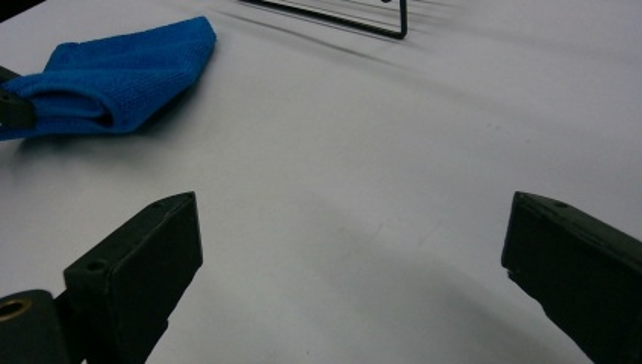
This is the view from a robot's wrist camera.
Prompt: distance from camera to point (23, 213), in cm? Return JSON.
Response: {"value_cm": 21.0}

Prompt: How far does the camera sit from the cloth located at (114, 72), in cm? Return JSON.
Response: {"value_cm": 20.9}

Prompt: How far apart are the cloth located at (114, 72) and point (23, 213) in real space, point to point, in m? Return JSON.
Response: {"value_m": 0.108}

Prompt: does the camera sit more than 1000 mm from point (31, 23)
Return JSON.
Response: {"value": false}

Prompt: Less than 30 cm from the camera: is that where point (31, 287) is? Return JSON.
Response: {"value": true}

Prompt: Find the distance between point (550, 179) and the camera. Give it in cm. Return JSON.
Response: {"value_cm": 14.3}

